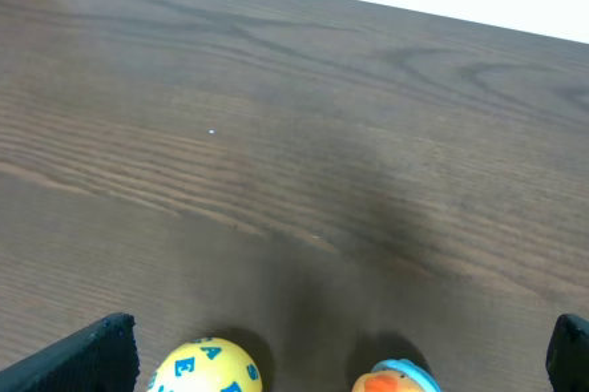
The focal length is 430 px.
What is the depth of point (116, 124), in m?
0.412
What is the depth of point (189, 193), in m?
0.374
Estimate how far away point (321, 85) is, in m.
0.459
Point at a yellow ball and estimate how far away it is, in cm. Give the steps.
Location: (205, 386)
Opposite edges: (150, 380), (261, 380)
Apparent span = 261 - 150 = 111 px
Actual span ≈ 6.1 cm
Depth = focal length * actual span / apparent span = 430 * 6.1 / 111 = 23.6 cm
